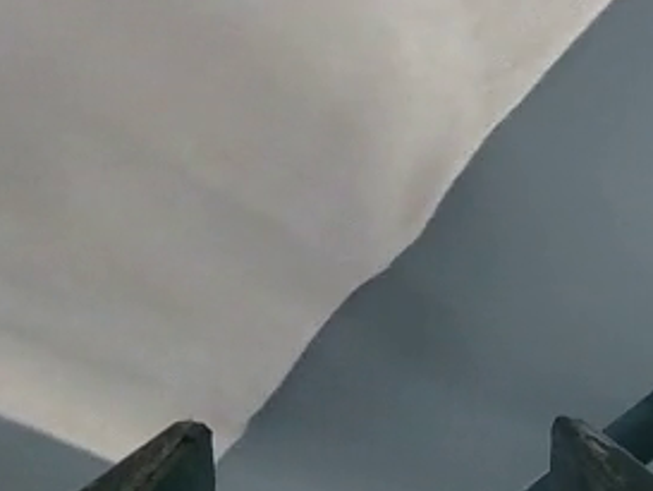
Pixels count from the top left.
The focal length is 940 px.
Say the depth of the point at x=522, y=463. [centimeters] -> 20.3 centimeters
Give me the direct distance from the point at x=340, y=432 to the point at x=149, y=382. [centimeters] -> 4.1 centimeters
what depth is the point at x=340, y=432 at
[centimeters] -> 19.6 centimeters
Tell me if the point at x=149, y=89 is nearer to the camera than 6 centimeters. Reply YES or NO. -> NO
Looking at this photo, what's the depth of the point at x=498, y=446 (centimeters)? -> 19.9 centimeters
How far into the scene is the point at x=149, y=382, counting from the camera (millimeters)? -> 185 millimeters
